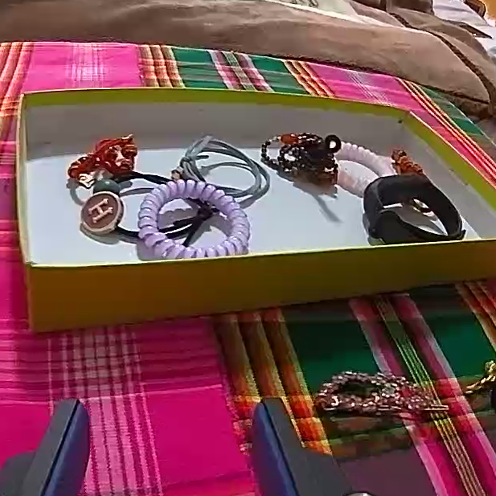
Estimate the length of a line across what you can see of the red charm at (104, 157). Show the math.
Real size ≈ 3.6 cm
Edges: (71, 163), (137, 153)
Apparent size = sqrt((137 - 71)^2 + (163 - 153)^2) = 67 px
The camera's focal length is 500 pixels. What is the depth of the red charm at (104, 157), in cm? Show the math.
Distance from the camera = focal length * real size / apparent size = 500 * 3.6 / 67 = 26.9 cm
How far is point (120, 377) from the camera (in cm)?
17.6
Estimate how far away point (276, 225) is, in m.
0.251
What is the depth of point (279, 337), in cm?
20.0
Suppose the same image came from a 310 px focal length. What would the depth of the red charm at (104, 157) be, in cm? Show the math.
Distance from the camera = focal length * real size / apparent size = 310 * 3.6 / 67 = 16.7 cm
